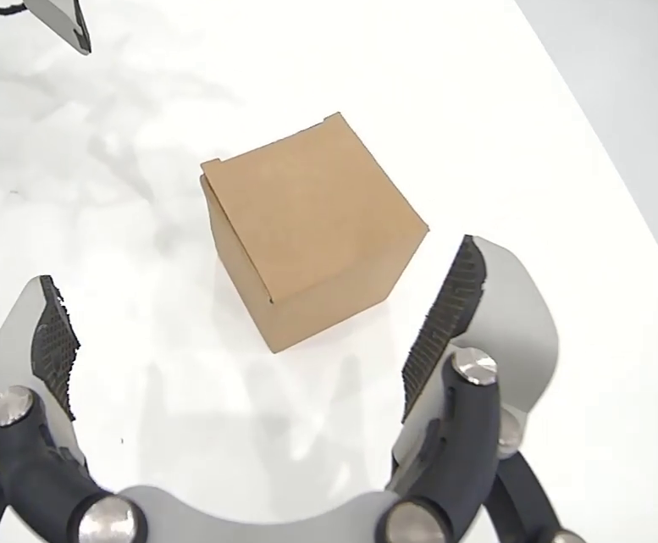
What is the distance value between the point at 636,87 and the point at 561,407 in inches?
66.44

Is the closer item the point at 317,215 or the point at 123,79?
the point at 317,215

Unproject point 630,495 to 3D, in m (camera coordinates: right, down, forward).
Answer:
(0.161, 0.120, 0.233)

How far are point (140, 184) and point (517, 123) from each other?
31.1cm

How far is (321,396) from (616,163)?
1.44 m

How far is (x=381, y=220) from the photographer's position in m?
0.19

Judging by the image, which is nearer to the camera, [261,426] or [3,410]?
[3,410]

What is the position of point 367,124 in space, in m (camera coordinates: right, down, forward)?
(0.029, -0.121, 0.337)

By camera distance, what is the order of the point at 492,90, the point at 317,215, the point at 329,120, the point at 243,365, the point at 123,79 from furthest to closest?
the point at 492,90
the point at 123,79
the point at 243,365
the point at 329,120
the point at 317,215

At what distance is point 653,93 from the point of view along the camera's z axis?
146.4 centimetres

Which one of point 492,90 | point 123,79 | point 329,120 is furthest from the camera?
point 492,90

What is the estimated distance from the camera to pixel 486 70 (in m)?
0.38

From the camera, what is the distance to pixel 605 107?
4.623 feet

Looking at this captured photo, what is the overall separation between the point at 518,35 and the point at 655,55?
1.65 metres

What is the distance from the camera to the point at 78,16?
15.4 cm

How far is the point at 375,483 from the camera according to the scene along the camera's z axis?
22.0 centimetres

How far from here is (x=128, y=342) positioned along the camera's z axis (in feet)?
0.77

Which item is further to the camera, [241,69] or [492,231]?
[241,69]

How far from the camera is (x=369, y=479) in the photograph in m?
0.22

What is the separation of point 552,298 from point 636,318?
5.5 cm

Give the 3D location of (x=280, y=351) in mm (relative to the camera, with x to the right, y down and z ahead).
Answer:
(-31, 47, 239)

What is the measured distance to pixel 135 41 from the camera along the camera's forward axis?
1.167 feet

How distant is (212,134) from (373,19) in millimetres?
216
